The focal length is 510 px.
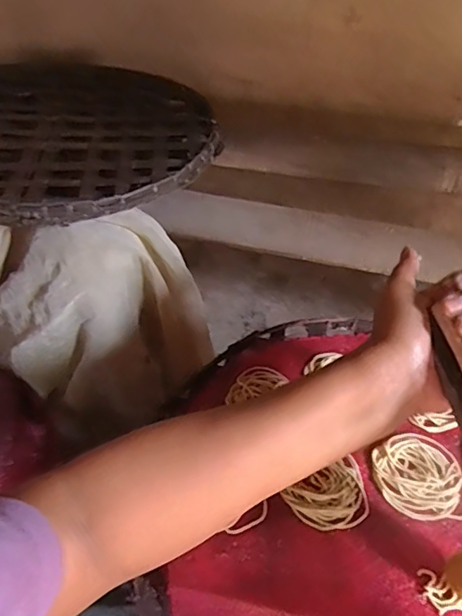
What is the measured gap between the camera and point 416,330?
34.9 centimetres

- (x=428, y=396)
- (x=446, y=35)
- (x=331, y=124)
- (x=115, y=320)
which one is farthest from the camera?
(x=331, y=124)

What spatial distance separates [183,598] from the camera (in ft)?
1.117

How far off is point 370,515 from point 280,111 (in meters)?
0.847

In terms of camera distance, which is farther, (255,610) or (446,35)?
(446,35)

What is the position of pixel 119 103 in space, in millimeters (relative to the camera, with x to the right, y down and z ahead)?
(-156, -283, 713)

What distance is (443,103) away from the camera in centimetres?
93.8

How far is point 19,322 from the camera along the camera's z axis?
612mm

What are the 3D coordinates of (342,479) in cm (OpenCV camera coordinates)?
(8.9, 13.9, 41.0)

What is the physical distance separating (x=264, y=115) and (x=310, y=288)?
374mm

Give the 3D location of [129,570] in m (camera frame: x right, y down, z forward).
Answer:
(-0.063, 0.163, 0.308)

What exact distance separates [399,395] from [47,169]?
0.457m

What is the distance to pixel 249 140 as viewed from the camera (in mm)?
1083

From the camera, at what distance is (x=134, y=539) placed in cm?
30.0

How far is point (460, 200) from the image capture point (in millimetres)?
1048

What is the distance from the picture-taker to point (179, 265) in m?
0.671

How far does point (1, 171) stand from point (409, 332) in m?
0.488

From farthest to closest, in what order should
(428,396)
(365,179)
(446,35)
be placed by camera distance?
(446,35) > (365,179) > (428,396)

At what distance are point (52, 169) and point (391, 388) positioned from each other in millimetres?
450

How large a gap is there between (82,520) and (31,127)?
0.544m

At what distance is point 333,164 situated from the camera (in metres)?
0.758

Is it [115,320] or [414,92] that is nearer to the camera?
[115,320]

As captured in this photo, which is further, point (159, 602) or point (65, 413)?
point (65, 413)
